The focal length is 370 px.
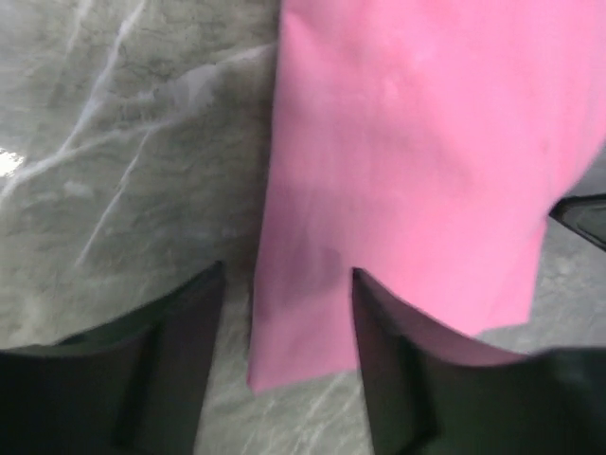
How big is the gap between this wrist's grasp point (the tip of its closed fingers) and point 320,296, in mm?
27

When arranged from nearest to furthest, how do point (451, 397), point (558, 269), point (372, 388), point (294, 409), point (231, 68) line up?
point (451, 397) → point (372, 388) → point (231, 68) → point (294, 409) → point (558, 269)

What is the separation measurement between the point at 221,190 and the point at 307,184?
37 mm

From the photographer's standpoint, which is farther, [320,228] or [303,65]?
[320,228]

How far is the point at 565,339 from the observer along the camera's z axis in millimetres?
410

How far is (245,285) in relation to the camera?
0.178 meters

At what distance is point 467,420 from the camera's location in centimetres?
5.2

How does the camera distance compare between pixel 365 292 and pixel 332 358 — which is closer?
pixel 365 292

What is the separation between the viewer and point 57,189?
0.126 meters

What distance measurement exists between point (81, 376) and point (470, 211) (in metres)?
0.183

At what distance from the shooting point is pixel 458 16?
0.137 meters

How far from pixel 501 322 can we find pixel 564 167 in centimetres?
10.8

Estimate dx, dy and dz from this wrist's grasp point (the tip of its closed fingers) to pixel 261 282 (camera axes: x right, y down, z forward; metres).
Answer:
(-0.011, 0.004, 0.005)

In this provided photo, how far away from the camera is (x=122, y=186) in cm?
13.5

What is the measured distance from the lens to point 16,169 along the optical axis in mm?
118

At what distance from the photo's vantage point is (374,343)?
0.333 feet

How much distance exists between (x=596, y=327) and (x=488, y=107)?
0.421m

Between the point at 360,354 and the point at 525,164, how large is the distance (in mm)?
143

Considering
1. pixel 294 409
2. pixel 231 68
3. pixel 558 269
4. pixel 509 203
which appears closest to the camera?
pixel 231 68

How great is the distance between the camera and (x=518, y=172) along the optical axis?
0.195 metres

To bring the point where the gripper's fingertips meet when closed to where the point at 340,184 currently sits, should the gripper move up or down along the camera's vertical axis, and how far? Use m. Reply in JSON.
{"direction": "up", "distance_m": 0.036}

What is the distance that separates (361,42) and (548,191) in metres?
0.158

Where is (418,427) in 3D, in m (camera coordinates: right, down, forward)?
(0.020, 0.035, 0.065)

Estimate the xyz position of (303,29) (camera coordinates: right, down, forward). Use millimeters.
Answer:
(1, -63, 117)

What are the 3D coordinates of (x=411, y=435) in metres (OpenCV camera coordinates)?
(0.021, 0.038, 0.069)

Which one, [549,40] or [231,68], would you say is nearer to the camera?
[231,68]

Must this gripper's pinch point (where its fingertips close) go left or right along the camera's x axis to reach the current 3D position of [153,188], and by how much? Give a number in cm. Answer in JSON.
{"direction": "left", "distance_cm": 5.0}
